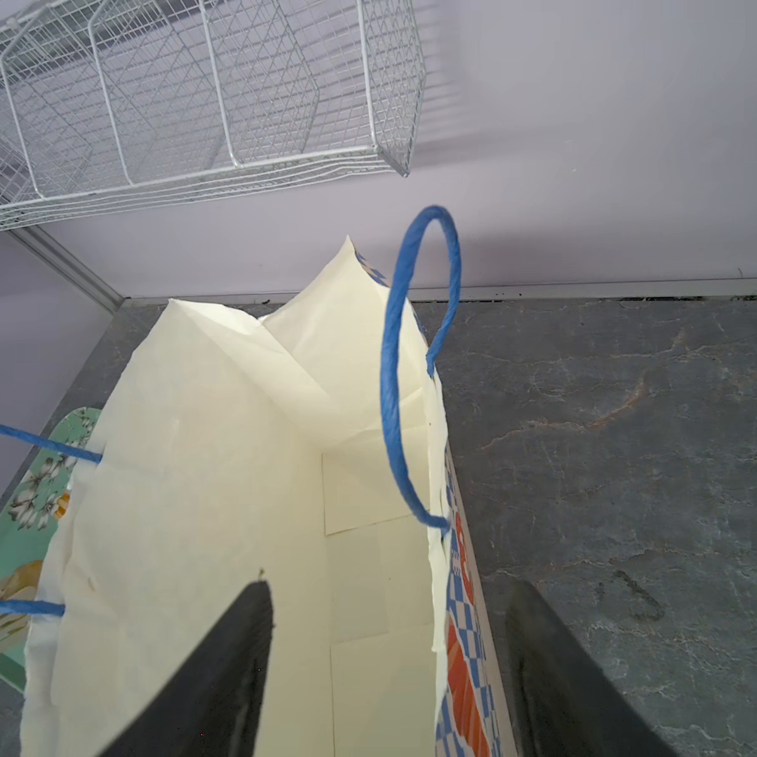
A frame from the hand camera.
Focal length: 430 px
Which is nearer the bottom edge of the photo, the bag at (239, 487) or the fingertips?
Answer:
The fingertips
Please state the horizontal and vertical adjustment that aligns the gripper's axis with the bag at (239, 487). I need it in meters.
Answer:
Left: 0.117 meters; down: 0.151 meters
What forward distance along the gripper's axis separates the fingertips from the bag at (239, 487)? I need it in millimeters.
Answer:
206 millimeters
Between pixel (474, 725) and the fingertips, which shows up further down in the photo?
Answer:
Pixel (474, 725)
